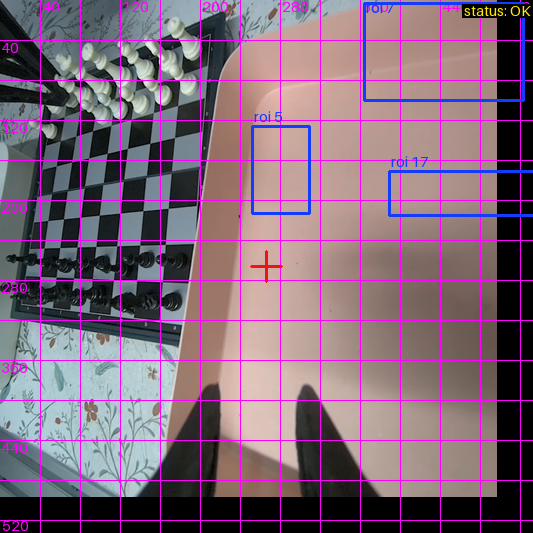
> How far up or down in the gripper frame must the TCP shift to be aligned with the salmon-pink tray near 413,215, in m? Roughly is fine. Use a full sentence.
In the tool frame, the salmon-pink tray near 413,215's up/down displacement from the approach line is 0.03 metres up.
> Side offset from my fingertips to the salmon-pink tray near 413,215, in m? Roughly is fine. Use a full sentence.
The lateral move that lines the hand up with the salmon-pink tray near 413,215 is 0.09 metres to the right.
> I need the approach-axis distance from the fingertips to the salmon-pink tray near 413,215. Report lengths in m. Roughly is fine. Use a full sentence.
The fingertips would draw level with the salmon-pink tray near 413,215 after a forward move of 0.09 metres.
